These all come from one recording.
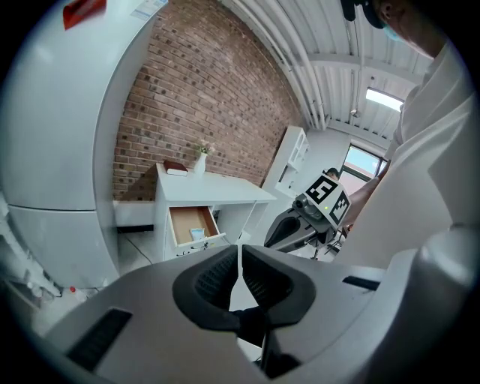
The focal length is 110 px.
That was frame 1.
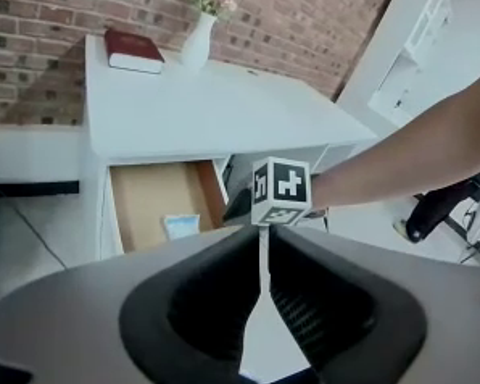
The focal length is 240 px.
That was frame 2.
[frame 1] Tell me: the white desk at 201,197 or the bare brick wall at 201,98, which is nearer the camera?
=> the white desk
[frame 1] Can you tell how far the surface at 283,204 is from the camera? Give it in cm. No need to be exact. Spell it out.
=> two hundred twenty-one centimetres
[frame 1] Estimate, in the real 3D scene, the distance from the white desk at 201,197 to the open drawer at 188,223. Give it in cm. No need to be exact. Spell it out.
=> twenty-five centimetres
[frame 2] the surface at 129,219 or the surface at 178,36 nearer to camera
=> the surface at 129,219
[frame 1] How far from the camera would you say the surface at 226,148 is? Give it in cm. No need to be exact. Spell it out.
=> one hundred forty-seven centimetres
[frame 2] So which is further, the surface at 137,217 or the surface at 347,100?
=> the surface at 347,100
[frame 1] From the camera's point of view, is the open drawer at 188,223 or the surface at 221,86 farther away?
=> the surface at 221,86
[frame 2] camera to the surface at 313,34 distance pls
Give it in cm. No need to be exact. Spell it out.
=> one hundred thirty-five centimetres
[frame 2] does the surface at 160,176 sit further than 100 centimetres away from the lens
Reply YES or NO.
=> NO
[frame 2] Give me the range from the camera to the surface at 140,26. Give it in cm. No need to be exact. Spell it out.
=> eighty-two centimetres
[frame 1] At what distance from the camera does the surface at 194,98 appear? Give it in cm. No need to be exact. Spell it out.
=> eighty-nine centimetres
